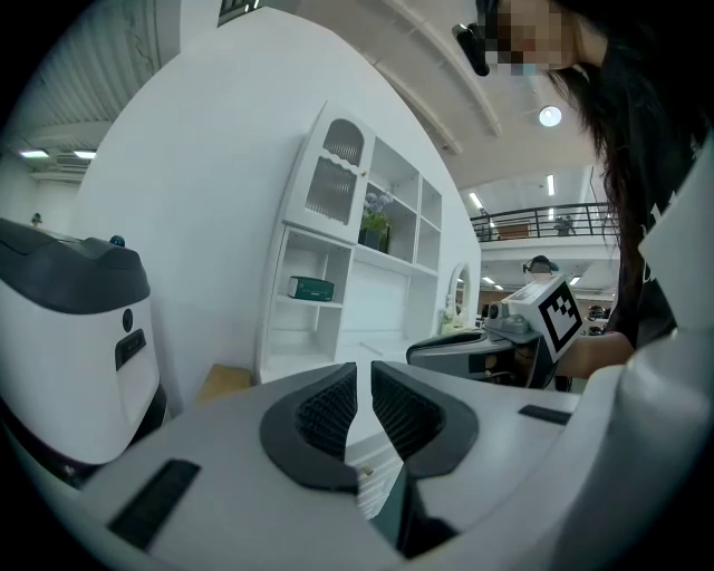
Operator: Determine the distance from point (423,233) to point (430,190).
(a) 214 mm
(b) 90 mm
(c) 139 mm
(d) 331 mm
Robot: d
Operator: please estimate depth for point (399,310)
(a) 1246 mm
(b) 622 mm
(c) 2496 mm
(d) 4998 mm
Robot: a
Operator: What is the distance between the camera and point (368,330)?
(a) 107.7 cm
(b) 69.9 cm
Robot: a
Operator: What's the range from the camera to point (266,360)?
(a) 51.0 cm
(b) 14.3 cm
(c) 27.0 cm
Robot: a
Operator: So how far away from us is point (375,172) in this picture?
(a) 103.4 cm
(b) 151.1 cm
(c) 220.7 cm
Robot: a
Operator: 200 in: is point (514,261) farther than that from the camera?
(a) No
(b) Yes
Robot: a
